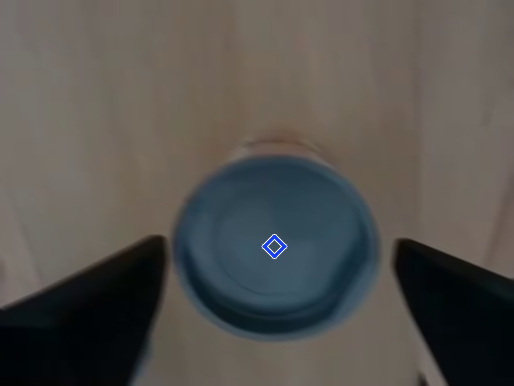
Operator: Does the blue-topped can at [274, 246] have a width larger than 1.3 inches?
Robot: yes
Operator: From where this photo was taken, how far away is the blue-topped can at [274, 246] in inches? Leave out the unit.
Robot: 4.6
